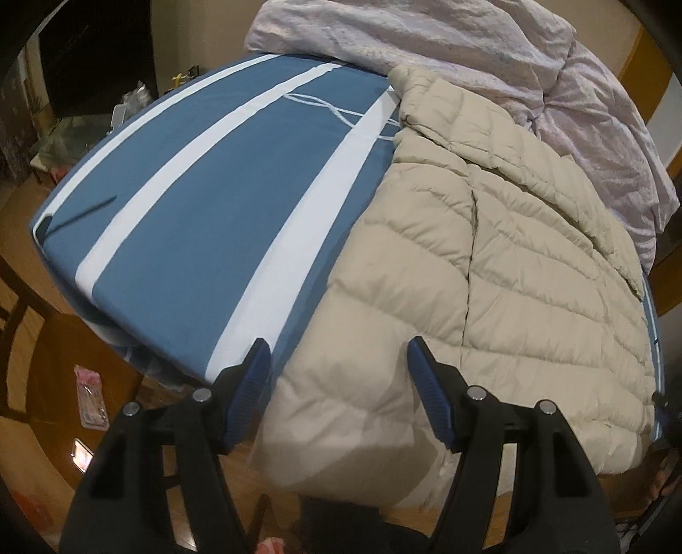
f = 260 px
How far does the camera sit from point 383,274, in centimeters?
13.1 cm.

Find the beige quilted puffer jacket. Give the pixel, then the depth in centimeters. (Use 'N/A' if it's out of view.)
490,264, 15.6 cm

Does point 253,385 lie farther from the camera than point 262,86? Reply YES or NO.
NO.

